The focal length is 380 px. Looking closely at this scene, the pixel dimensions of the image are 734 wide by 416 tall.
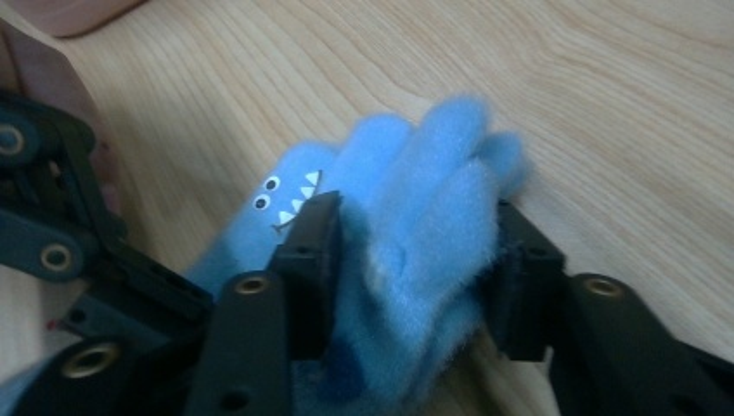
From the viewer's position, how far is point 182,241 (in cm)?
13.3

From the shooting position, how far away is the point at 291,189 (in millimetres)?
109

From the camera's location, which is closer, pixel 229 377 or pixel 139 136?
pixel 229 377

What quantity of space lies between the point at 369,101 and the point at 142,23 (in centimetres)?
14.7

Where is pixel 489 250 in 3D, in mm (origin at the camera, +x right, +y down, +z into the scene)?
(24, 8, 73)

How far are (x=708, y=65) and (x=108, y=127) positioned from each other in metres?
0.234

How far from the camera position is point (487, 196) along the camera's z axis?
76 mm

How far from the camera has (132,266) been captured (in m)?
0.072

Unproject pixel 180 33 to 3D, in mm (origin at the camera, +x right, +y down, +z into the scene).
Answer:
(-94, -88, 190)

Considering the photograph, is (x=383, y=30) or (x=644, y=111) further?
(x=383, y=30)

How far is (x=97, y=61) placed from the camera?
7.63 inches

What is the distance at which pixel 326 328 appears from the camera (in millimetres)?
73

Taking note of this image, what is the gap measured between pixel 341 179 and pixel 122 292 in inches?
2.13

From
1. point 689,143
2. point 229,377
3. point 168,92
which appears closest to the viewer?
point 229,377

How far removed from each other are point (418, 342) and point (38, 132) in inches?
2.97

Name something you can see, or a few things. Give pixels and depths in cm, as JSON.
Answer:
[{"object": "blue fleece glove", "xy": [407, 252], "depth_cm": 7.8}]

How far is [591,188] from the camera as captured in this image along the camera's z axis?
11.2cm

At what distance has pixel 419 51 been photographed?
151mm
